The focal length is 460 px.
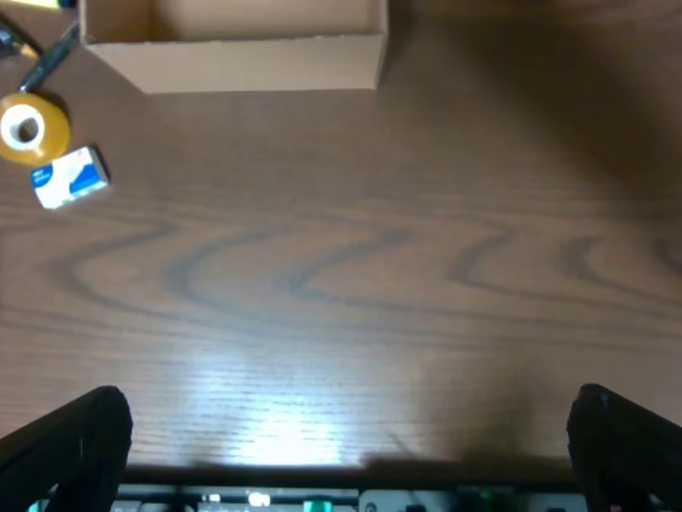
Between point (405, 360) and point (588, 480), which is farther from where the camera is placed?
point (405, 360)

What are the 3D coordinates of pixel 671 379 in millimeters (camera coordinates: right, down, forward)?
(281, 104, 387)

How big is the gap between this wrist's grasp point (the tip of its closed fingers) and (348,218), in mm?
297

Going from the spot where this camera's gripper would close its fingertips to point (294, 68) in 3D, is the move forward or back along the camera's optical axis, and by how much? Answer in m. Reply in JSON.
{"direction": "forward", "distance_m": 0.238}

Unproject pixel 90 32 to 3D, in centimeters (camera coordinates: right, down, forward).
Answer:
(-15.9, -14.2, 29.0)

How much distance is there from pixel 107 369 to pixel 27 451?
0.35 m

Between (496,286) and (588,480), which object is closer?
(588,480)

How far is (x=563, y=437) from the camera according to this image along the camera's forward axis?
0.39 meters

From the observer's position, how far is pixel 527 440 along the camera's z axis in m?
0.39

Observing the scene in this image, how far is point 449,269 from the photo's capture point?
0.39 m

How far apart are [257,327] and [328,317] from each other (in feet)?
0.20

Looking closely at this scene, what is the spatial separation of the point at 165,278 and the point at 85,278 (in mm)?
67

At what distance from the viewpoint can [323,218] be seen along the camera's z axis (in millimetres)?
384

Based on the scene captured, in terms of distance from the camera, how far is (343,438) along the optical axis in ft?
1.27

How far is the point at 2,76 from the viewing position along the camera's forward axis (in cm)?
38.1

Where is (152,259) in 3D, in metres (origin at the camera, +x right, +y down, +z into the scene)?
(-0.157, 0.003, 0.384)

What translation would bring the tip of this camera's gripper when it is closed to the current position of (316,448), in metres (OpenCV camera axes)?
(-0.021, 0.127, 0.292)

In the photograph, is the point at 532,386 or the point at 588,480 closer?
the point at 588,480

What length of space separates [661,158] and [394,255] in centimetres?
24.1

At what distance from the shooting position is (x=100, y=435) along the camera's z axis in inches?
3.49

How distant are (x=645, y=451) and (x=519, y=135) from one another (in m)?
0.36

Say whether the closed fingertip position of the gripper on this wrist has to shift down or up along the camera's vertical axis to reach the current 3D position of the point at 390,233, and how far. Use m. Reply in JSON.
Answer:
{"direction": "up", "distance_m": 0.053}

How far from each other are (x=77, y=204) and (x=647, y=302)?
48.6 centimetres

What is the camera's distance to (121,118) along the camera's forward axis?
382 millimetres

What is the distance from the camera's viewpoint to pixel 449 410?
387 millimetres
